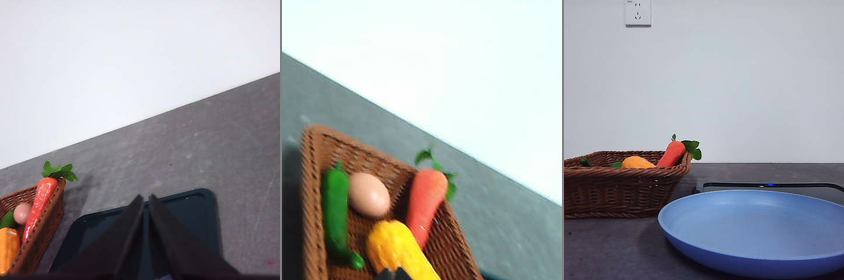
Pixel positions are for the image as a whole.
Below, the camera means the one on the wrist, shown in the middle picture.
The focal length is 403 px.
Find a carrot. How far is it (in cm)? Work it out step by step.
Pixel: (424, 202)
Edge pixels: (408, 205), (437, 210)
Span in pixels = √((437 - 408)² + (210 - 205)²) = 29 px
Actual span ≈ 3.4 cm
Distance = focal length × actual span / span in pixels = 403 × 3.4 / 29 = 47.2 cm
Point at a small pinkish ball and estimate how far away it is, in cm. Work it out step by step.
Pixel: (367, 195)
Edge pixels: (370, 173), (370, 217)
Span in pixels = 217 - 173 = 44 px
Actual span ≈ 4.8 cm
Distance = focal length × actual span / span in pixels = 403 × 4.8 / 44 = 44.0 cm
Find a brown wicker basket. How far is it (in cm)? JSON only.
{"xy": [317, 262], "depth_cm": 28.4}
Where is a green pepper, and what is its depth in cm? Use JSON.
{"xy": [338, 214], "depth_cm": 38.3}
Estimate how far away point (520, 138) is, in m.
0.927
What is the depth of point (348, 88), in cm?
77.4
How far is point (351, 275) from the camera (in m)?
0.373
